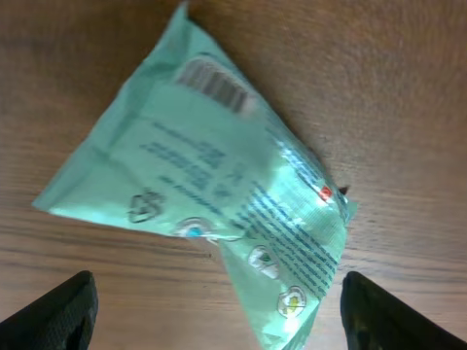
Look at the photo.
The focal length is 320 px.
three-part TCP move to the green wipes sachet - Left 0.8 centimetres; up 3.0 centimetres; forward 2.3 centimetres.
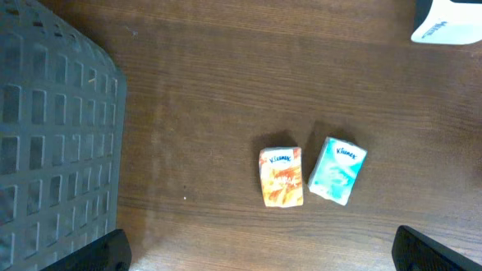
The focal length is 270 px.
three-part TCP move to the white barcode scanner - Right 21.8 centimetres; up 7.0 centimetres; forward 26.5 centimetres.
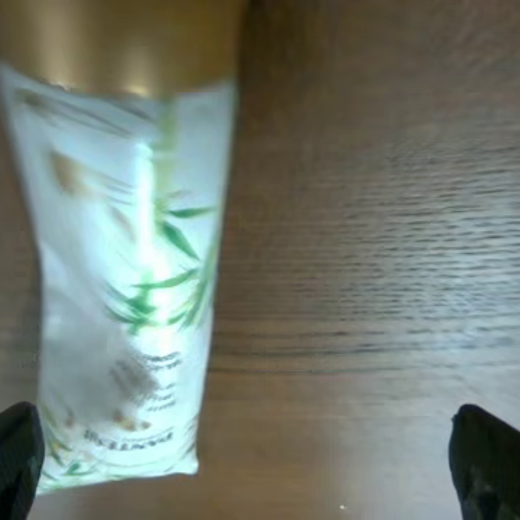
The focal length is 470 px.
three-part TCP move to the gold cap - Left 2.5 centimetres; up 7.0 centimetres; forward 5.7 centimetres.
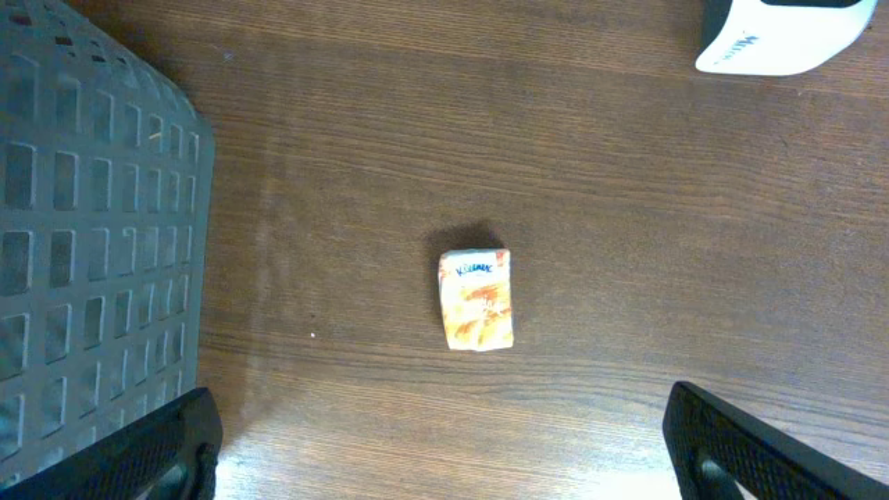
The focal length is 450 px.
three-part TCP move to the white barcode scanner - Right 22.1 centimetres; up 7.0 centimetres; forward 26.6 centimetres.
